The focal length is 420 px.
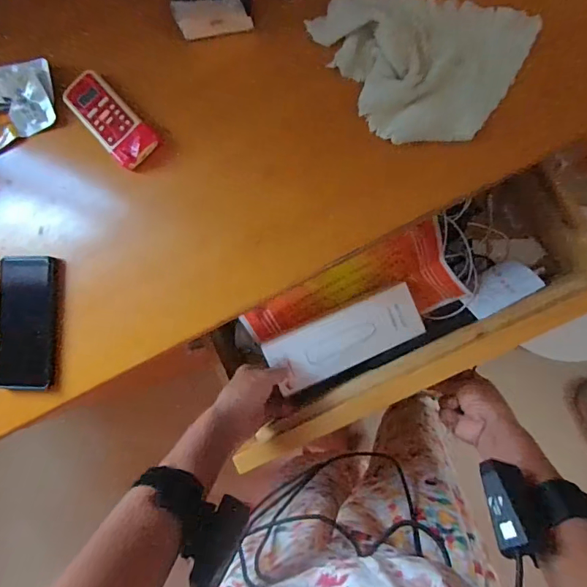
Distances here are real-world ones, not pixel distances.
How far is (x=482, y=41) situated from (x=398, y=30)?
0.295ft

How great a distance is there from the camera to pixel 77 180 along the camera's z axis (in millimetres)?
499

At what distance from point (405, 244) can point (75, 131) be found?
432 mm

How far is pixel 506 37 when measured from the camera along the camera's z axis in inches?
16.98

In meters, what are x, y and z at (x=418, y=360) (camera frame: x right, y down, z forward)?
(0.151, 0.077, 0.514)

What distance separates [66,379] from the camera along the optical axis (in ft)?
1.69

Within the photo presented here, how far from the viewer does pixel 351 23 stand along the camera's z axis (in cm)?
45.0

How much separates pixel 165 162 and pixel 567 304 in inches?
19.03

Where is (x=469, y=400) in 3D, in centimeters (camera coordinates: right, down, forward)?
(20.0, 11.8, 48.8)

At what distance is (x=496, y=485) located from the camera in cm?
37.8

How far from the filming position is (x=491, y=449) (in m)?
0.45

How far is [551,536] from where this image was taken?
0.36 metres

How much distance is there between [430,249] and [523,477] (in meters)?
0.26

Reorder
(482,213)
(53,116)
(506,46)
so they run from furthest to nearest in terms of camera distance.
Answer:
(482,213)
(53,116)
(506,46)

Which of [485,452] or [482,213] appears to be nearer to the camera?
[485,452]

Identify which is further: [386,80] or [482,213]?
[482,213]

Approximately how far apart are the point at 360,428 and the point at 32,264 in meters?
0.83

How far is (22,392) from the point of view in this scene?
0.52 m

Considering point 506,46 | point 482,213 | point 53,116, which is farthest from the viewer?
point 482,213

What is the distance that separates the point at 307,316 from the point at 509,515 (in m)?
0.31

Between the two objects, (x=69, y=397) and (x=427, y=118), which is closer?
(x=427, y=118)

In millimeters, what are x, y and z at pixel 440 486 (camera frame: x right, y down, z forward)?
(190, 245, 561)

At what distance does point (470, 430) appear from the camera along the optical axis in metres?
0.48
